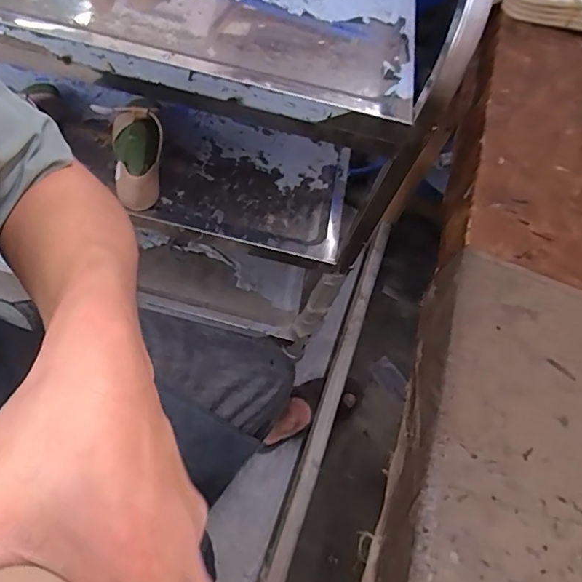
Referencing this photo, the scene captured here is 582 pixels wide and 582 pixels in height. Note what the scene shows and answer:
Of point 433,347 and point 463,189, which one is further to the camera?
point 463,189

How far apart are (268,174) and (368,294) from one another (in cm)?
41.1

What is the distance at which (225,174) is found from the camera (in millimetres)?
832

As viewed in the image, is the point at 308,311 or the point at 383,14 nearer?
the point at 383,14

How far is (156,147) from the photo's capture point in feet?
2.459

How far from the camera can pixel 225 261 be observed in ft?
3.519

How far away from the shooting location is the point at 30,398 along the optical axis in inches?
6.72

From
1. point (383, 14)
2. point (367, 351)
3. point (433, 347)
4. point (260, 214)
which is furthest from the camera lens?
point (367, 351)

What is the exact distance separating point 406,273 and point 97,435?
4.010 ft

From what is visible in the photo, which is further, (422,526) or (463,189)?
(463,189)

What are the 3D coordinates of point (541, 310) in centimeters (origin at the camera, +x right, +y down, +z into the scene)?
(22.2, 1.4, 48.7)

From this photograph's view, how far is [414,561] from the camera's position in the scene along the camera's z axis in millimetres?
363

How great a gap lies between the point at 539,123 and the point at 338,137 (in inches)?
9.83

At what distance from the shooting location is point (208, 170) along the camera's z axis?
2.727 feet

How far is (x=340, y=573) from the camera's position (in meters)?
0.976

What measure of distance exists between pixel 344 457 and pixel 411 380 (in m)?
0.639

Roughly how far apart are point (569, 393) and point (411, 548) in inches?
7.35

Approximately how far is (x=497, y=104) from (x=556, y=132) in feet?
0.249

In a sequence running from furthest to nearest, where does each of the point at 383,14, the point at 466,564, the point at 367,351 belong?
the point at 367,351 → the point at 383,14 → the point at 466,564

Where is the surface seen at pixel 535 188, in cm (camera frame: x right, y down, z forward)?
(26.0, -11.4, 57.2)

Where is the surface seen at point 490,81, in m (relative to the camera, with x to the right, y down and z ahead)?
(0.256, -0.275, 0.665)

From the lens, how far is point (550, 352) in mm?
463

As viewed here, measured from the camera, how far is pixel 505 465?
16.00 inches
